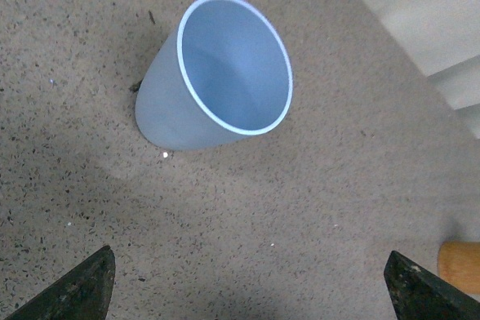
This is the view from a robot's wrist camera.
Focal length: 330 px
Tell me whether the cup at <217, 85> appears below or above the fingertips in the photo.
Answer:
In the photo, the cup at <217, 85> is above the fingertips.
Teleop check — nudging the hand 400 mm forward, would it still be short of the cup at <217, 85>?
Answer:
No.
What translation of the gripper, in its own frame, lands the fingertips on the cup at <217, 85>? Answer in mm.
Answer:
Go 9 mm left, 22 mm up and 177 mm forward.
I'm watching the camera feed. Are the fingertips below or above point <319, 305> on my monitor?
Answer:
The fingertips appear above point <319, 305> in the shot.
